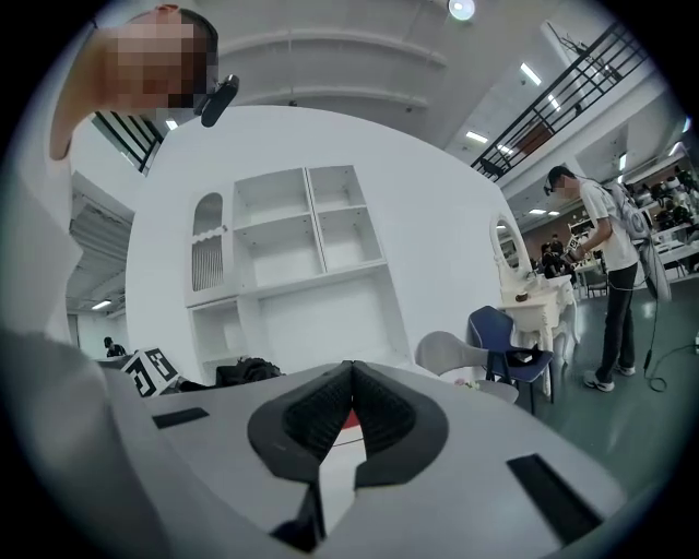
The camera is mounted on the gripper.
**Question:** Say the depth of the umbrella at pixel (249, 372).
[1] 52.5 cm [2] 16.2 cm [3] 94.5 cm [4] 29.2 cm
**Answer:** [2]

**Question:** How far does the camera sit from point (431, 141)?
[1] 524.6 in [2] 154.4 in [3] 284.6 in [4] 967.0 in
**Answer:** [2]

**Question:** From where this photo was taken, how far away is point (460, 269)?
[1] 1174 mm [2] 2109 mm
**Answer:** [1]

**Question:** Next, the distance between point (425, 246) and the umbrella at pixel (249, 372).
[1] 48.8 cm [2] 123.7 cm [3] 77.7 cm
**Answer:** [2]

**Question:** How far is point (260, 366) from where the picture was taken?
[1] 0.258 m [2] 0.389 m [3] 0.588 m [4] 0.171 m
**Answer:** [4]

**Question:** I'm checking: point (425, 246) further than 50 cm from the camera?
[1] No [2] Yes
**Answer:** [2]

